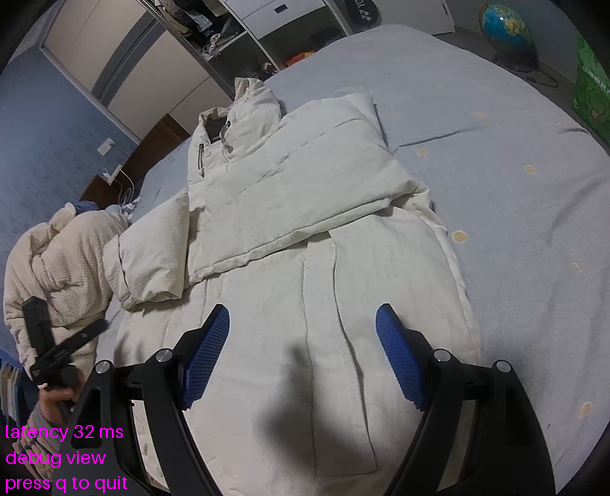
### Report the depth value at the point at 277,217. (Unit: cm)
That's 23.3cm.

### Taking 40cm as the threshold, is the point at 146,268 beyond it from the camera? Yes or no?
No.

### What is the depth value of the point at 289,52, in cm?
About 135.5cm.

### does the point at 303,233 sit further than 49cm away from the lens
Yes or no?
No.

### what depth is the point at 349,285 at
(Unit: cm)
Close to 15.6cm.

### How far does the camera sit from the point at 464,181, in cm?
Roughly 18.9cm from the viewpoint.

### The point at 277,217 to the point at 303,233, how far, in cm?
Straight line: 3.8cm.

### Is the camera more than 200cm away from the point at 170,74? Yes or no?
No.

